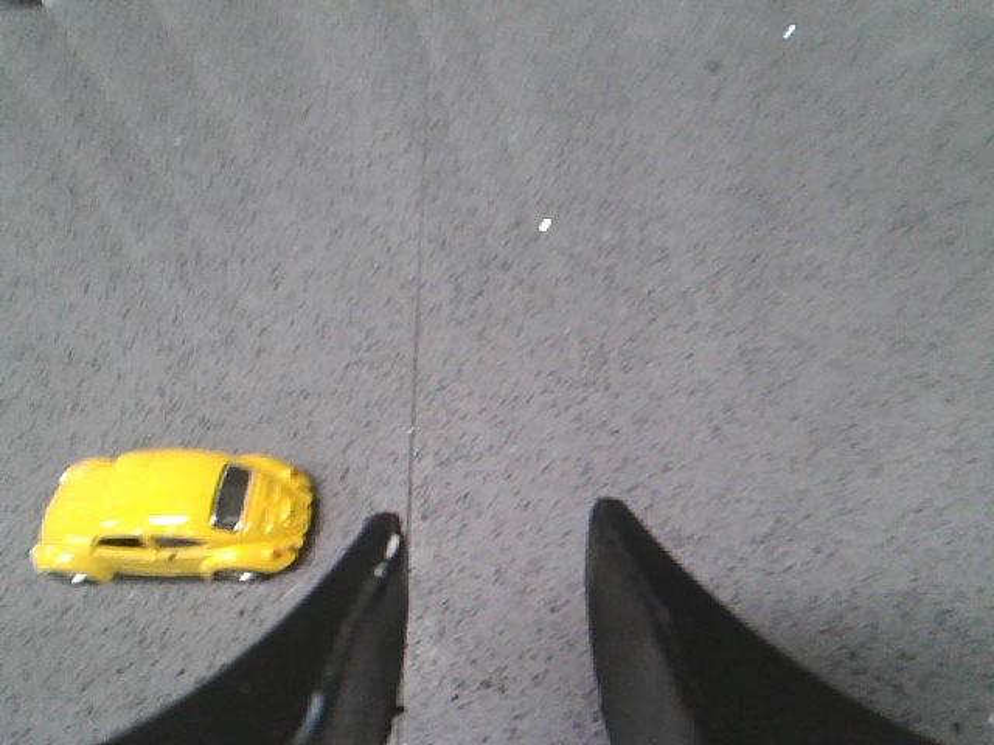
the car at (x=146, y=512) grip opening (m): 0.048
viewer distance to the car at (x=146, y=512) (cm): 28.0
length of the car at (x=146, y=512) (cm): 10.0
